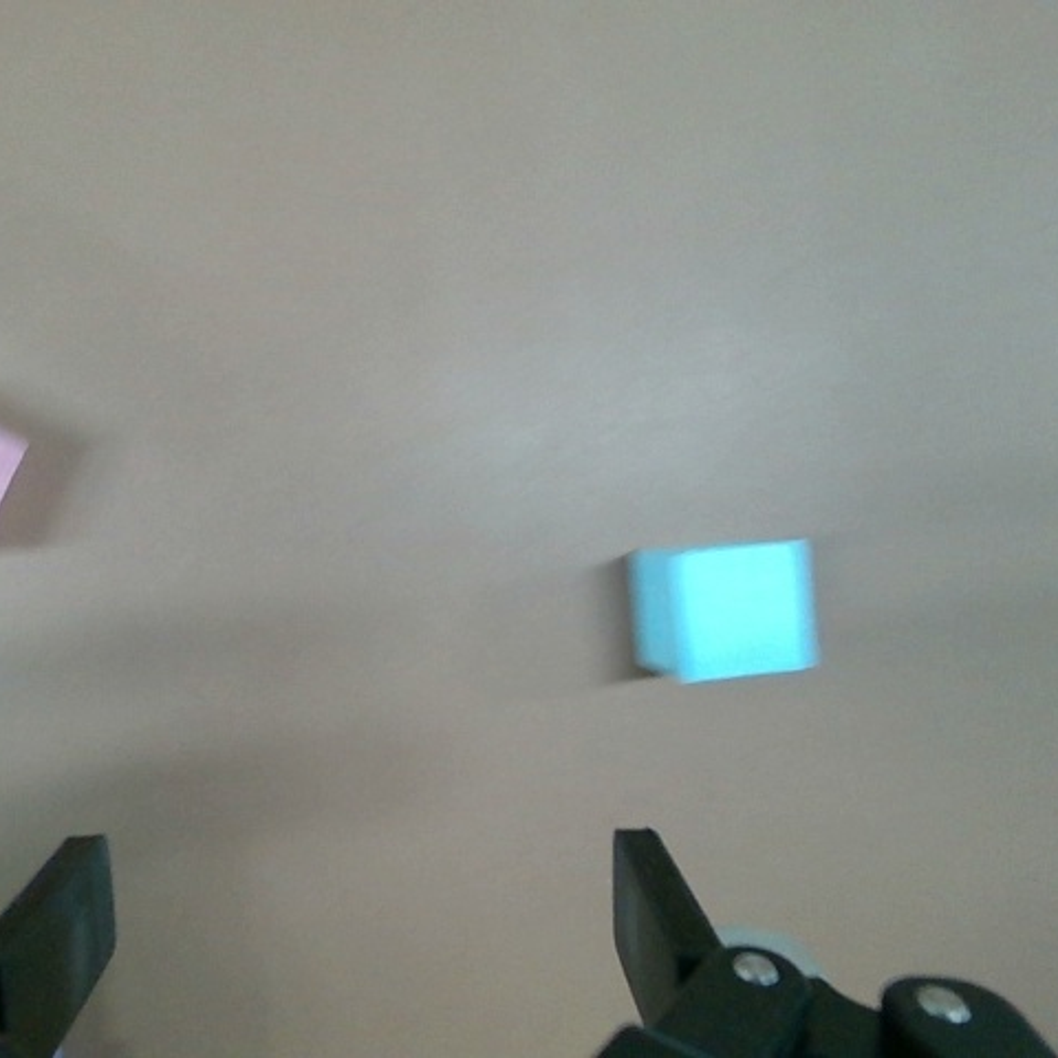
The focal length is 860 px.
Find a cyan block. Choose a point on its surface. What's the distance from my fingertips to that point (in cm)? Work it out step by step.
Where the fingertips would meet: at (365, 843), depth ≈ 16.4 cm
Cyan block: at (717, 611), depth ≈ 38.4 cm
Forward = object depth - fingertip depth = 38.4 - 16.4 = 22.0 cm
Right of the fingertips ≈ 14.4 cm
Down from the fingertips ≈ -2.4 cm
Total distance = sqrt(forward^2 + right^2 + down^2) = sqrt(22.0^2 + 14.4^2 + (-2.4)^2) = 26.4 cm
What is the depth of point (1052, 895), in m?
0.46
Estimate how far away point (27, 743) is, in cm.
42.7
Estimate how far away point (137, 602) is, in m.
0.43
